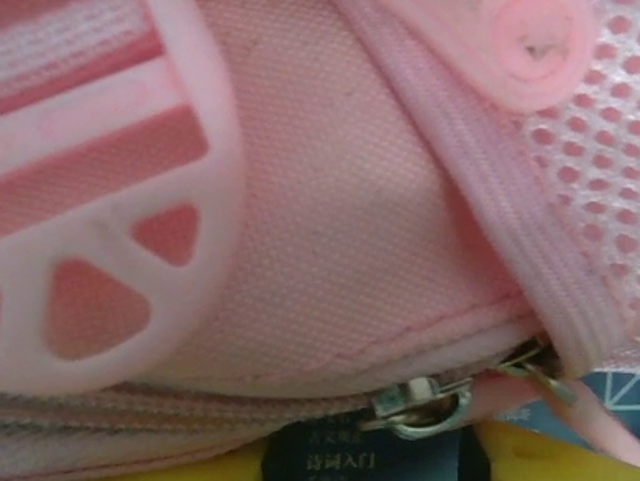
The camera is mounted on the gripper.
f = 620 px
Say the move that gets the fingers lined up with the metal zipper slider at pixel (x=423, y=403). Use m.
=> 0.006 m to the right and 0.015 m up, roughly.
